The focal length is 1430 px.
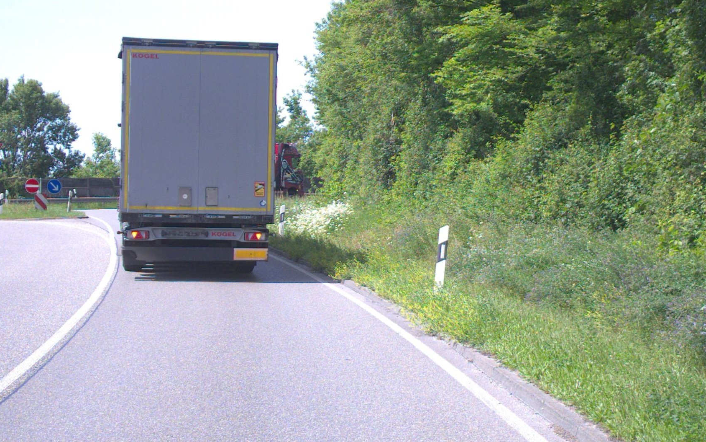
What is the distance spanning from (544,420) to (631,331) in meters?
5.42

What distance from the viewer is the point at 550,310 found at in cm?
1808

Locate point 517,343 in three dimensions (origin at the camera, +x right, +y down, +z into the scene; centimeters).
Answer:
(153, 113, 1336)

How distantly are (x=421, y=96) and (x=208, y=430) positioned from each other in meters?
34.2

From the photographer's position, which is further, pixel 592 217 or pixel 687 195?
pixel 592 217

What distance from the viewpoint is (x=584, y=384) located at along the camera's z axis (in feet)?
34.2

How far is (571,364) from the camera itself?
36.0 ft

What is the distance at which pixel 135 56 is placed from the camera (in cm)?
2295

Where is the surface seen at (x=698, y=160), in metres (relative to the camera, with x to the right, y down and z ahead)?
(4.37, -0.76, 18.15)

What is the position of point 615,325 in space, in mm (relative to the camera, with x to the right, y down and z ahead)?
(2779, 1097, 15165)

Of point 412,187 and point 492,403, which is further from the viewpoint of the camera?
point 412,187

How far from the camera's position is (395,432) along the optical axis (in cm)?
927

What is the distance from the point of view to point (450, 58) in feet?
121

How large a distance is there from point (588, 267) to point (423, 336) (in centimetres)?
377

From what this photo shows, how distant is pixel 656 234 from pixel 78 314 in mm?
7620

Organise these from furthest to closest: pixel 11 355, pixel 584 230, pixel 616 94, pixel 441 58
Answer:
pixel 441 58, pixel 616 94, pixel 584 230, pixel 11 355

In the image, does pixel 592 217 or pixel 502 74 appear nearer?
pixel 592 217

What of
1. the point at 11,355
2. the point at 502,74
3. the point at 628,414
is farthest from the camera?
the point at 502,74

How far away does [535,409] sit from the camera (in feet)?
33.4

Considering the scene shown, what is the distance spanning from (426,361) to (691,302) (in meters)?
2.84

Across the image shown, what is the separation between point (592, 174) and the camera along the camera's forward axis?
2420 centimetres

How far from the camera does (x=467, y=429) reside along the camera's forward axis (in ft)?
30.9

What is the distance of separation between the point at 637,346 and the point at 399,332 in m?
3.96
